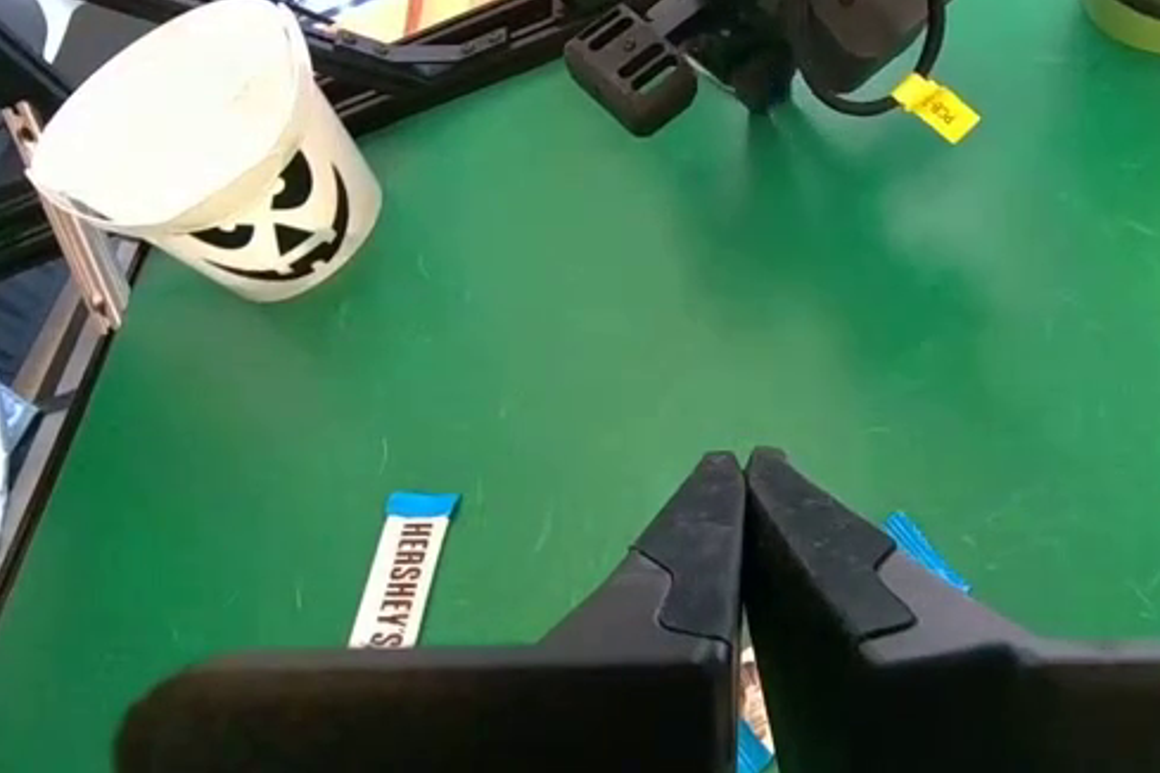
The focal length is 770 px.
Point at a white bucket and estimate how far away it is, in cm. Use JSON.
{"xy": [198, 157], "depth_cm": 39.8}
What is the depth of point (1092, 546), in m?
0.244
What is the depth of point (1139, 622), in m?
0.228
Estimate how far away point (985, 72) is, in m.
0.375
